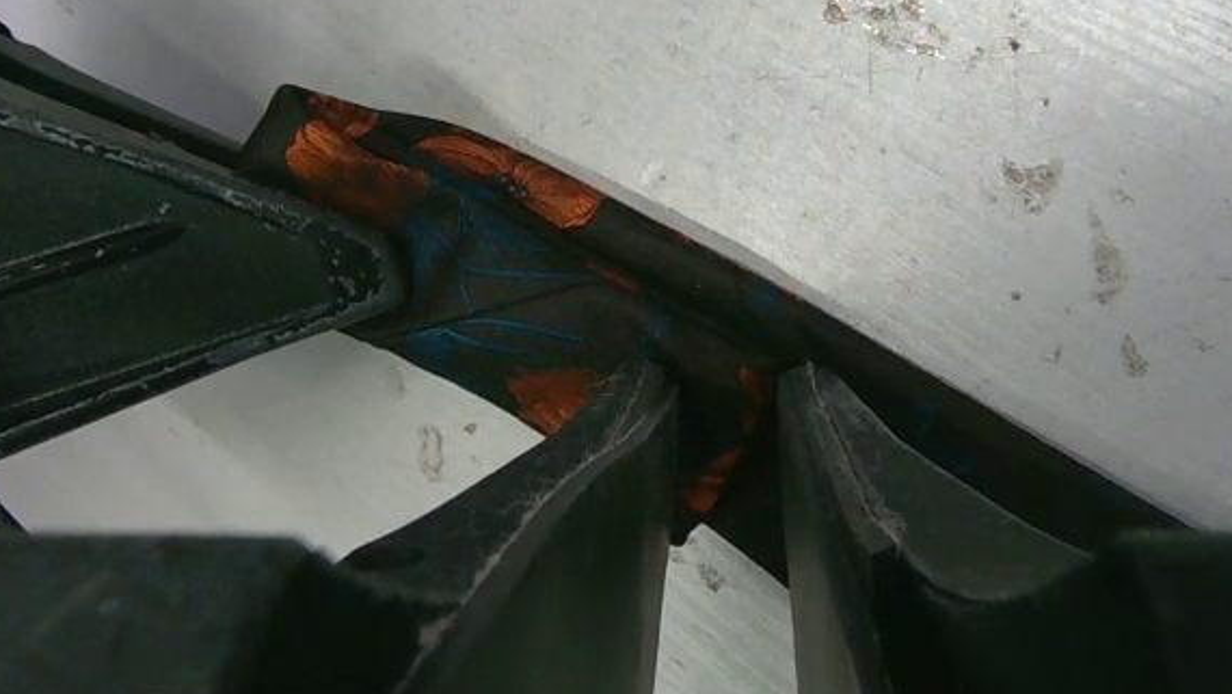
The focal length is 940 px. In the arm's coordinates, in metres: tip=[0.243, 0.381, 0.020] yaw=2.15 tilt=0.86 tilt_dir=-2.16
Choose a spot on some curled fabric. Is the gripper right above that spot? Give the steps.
Curled fabric: at (558, 288)
Spot straight below the gripper: (739, 375)
Gap right in the image ≈ -0.032 m
Gap up in the image ≈ 0.013 m
Image right, in the arm's axes = (cos(yaw), sin(yaw)) = (cos(2.15), sin(2.15)) = (-0.547, 0.837)
Image up, in the arm's axes = (-sin(yaw), cos(yaw)) = (-0.837, -0.547)
Move = gap right * image right + gap up * image up = -0.032 * (-0.547, 0.837) + 0.013 * (-0.837, -0.547) = (0.007, -0.034) m
New position = tip + move = (0.243, 0.381) + (0.007, -0.034) = (0.250, 0.347) m
Length of the move = sqrt(0.007^2 + (-0.034)^2) = 0.035 m
Lined up (within 0.02 m)? 0.035 >= 0.02, so no
